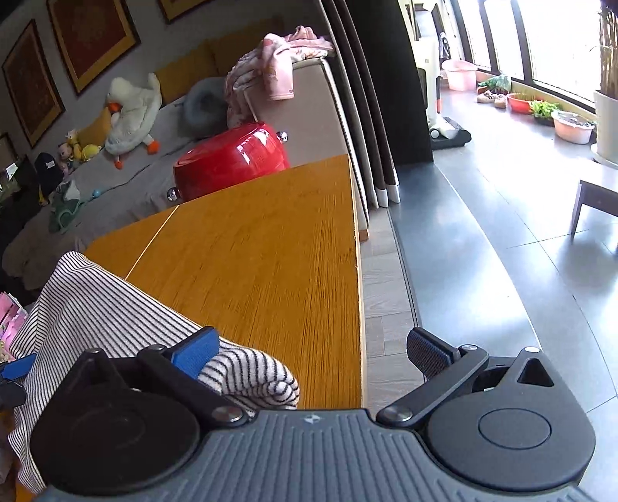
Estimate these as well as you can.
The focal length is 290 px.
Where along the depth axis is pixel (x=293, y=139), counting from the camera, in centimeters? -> 77.1 cm
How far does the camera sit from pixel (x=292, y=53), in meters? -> 0.648 m
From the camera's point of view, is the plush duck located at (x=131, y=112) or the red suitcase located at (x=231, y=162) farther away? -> the plush duck
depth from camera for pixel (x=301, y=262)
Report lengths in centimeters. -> 21.4 cm
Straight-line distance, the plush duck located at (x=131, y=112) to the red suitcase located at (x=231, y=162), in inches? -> 55.5 in
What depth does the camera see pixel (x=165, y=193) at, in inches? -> 36.2 in
